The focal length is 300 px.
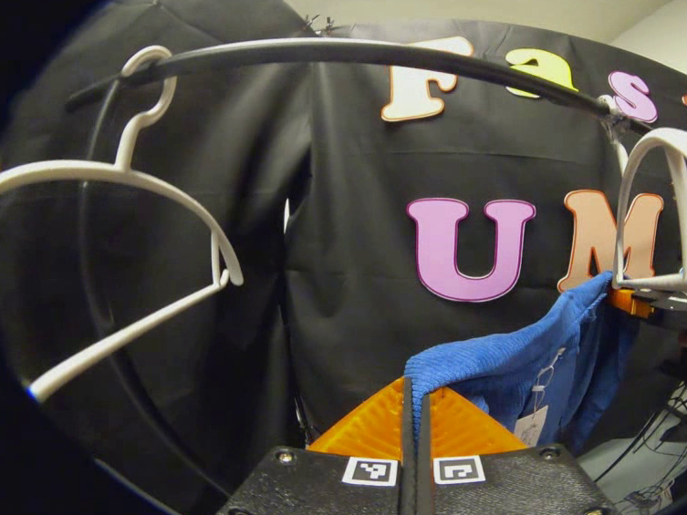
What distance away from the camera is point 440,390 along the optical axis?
116mm

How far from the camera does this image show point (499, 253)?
0.615 metres

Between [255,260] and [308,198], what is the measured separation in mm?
228

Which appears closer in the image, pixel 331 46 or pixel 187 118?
pixel 331 46

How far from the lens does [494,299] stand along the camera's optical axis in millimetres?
650

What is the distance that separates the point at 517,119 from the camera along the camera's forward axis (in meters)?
0.530

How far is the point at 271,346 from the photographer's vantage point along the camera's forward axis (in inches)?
29.70

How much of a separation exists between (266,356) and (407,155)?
68.7 centimetres

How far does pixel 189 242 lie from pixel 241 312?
225 millimetres

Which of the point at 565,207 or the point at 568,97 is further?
the point at 565,207

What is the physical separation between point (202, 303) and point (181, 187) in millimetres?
232

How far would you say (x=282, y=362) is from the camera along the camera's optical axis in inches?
30.64

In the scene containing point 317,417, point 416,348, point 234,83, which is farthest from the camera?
point 317,417

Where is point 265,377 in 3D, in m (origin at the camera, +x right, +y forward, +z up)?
(-0.230, 0.712, -0.362)

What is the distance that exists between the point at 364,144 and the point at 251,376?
0.714m

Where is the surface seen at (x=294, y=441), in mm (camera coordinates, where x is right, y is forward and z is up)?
(-209, 777, -679)

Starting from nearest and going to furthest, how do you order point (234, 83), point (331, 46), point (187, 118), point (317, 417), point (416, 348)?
1. point (331, 46)
2. point (187, 118)
3. point (234, 83)
4. point (416, 348)
5. point (317, 417)

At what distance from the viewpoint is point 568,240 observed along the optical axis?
530 millimetres

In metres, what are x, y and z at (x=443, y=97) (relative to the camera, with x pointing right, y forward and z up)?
(0.222, 0.585, 0.448)

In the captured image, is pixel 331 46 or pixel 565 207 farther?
pixel 565 207

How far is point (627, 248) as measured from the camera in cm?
45.7

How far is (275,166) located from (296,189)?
0.332ft

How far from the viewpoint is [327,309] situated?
780 mm
